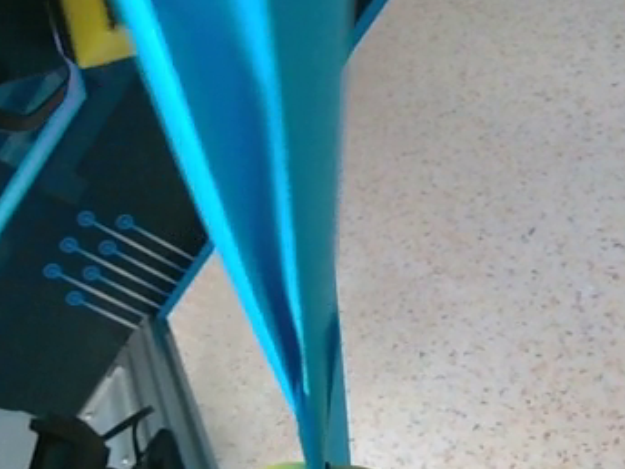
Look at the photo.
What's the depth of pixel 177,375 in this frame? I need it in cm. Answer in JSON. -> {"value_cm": 72.8}
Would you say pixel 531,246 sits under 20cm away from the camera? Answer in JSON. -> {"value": false}
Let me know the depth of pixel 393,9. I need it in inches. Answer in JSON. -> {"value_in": 29.4}
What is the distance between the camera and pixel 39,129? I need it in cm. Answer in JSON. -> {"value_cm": 76.0}
